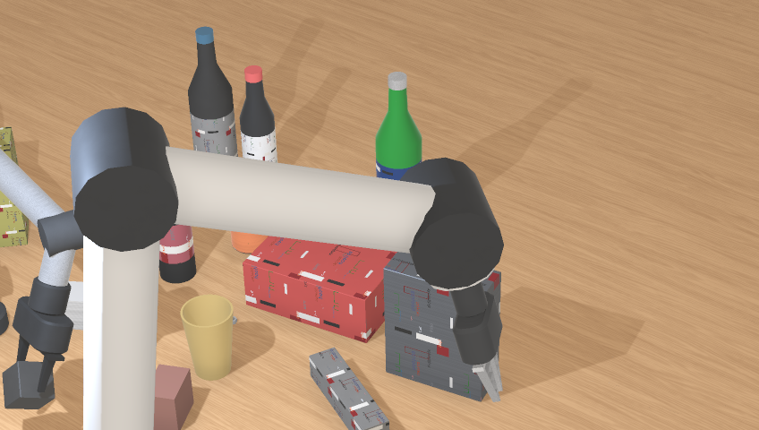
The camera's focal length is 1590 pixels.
Is the spot at pixel (189, 176) farther from the camera than the cup located at (208, 334), or is it the other way around?

The cup located at (208, 334).

Tell me how far it is between the bottle located at (211, 101) and the spot at pixel (38, 392).

Roughly 70 cm.

How far into the scene is the block located at (172, 397), counting from the camera?

Roughly 226 cm.

the spot at pixel (38, 392) further from lens than the bottle located at (211, 101)
Yes or no?

No.

Is the spot at pixel (206, 180) or the spot at pixel (580, 429) the nearer one?

The spot at pixel (206, 180).

